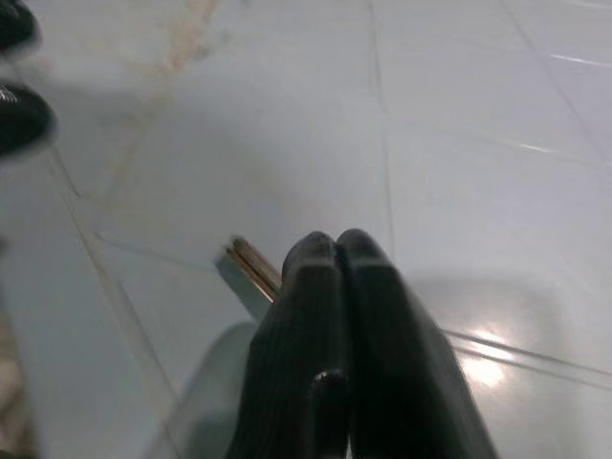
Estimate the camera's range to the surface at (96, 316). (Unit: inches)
4.4 inches
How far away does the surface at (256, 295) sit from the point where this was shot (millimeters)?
120 millimeters
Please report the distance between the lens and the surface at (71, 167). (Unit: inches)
5.9 inches
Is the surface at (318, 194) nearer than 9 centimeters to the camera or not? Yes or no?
no
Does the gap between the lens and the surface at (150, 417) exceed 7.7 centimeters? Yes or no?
yes
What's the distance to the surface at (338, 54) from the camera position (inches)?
8.8 inches
